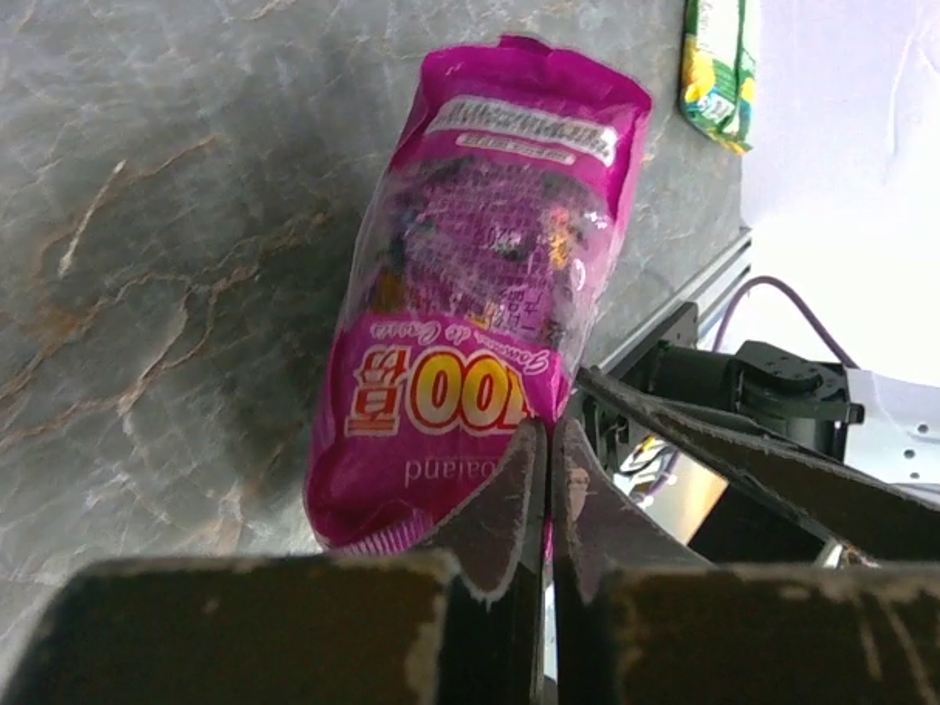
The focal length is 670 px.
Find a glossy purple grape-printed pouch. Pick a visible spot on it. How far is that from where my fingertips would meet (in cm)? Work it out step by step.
Where the fingertips would meet: pixel (550, 431), depth ≈ 14.9 cm
Glossy purple grape-printed pouch: pixel (505, 194), depth ≈ 16.3 cm
Ahead = object depth - fingertip depth = 16.3 - 14.9 = 1.4 cm
Right of the fingertips ≈ -1.1 cm
Down from the fingertips ≈ -5.6 cm
Distance = √(ahead² + right² + down²) = √(1.4² + (-1.1)² + (-5.6)²) = 5.9 cm
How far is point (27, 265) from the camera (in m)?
0.158
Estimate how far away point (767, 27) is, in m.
0.654
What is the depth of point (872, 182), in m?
0.662
